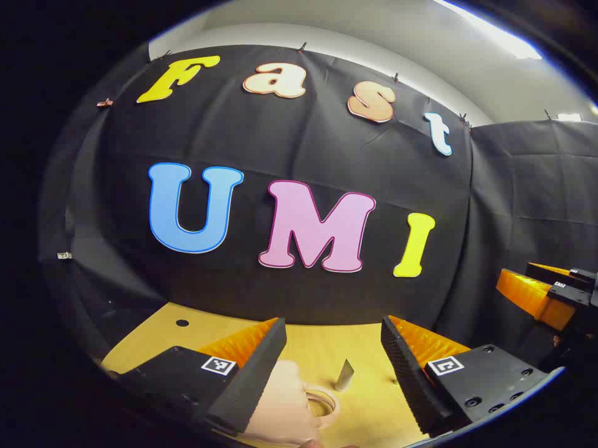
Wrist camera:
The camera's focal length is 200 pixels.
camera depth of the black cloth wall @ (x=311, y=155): 61 centimetres
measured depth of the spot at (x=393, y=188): 64 centimetres
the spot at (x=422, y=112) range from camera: 63 centimetres
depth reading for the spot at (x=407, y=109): 64 centimetres
